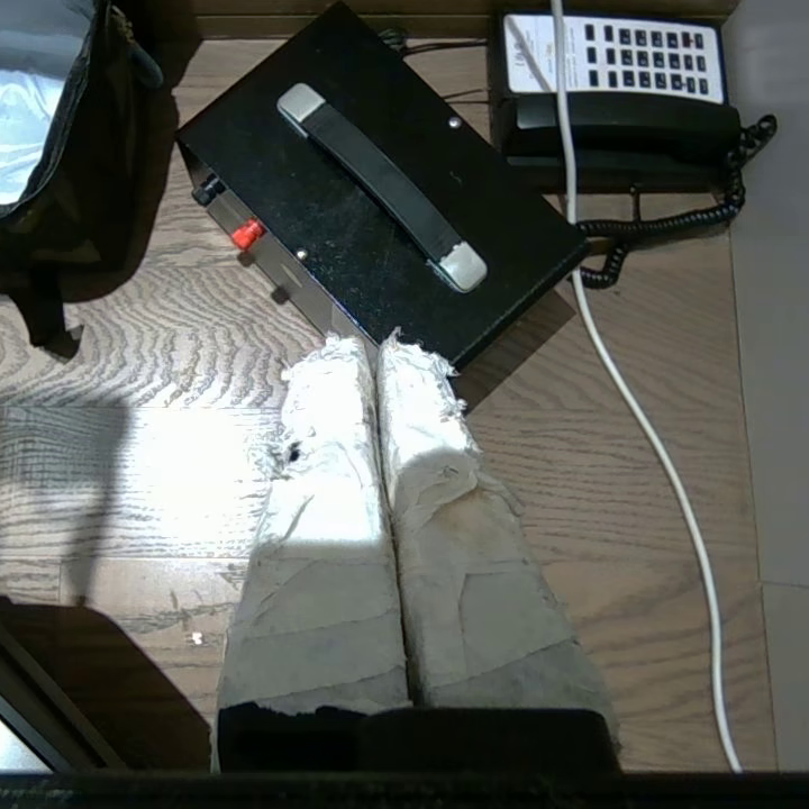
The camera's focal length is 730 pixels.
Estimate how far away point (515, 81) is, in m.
0.649
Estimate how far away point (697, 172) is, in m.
0.651
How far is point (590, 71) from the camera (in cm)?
65.2
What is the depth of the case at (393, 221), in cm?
55.8
